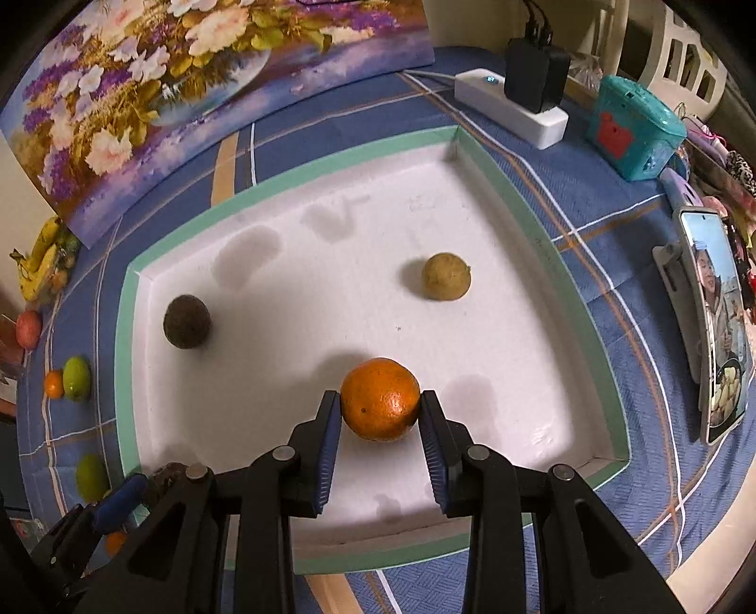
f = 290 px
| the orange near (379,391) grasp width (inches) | 1.2 |
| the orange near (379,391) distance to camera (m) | 0.110 |
